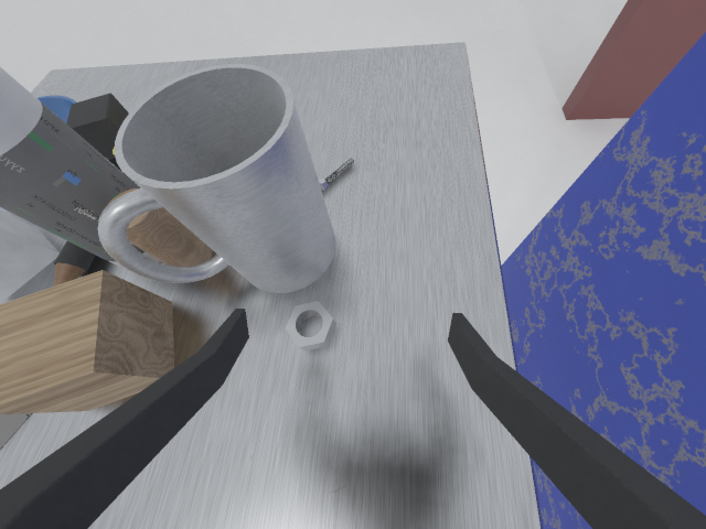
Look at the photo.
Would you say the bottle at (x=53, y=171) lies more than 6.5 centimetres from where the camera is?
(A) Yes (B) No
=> A
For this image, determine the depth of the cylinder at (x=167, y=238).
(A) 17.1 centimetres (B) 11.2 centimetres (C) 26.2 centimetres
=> A
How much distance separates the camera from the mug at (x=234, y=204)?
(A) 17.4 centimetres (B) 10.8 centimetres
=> B
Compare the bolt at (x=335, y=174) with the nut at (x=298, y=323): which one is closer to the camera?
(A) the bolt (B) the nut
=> B
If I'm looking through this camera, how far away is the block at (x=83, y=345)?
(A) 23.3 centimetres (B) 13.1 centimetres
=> B
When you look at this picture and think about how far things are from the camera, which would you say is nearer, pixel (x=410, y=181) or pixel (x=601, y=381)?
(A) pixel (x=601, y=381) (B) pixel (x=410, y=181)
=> B
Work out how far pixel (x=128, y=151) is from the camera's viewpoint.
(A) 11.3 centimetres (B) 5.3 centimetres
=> A
